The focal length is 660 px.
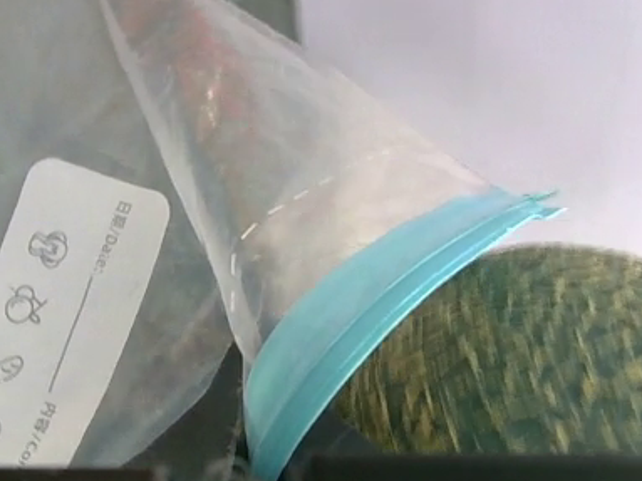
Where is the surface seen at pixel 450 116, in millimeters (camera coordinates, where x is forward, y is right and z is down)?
(688, 131, -126)

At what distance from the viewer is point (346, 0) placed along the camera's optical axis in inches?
25.20

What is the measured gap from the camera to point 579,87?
0.62m

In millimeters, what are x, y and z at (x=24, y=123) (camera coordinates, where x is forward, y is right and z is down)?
(298, -138, -55)

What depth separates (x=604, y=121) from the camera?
62.9 cm

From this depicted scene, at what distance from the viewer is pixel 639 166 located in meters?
0.64

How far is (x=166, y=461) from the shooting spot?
7.5 centimetres

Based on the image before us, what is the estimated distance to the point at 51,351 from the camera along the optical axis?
0.27 meters

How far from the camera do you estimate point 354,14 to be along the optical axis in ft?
2.12

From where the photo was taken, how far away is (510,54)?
2.049 feet

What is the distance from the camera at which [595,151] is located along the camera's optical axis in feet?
2.14
